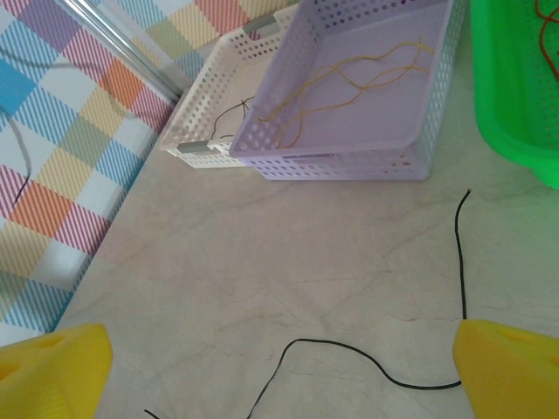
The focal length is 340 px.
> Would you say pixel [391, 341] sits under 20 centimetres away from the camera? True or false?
false
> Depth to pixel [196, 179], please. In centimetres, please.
64.6 centimetres
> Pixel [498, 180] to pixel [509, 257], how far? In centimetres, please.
8.1 centimetres
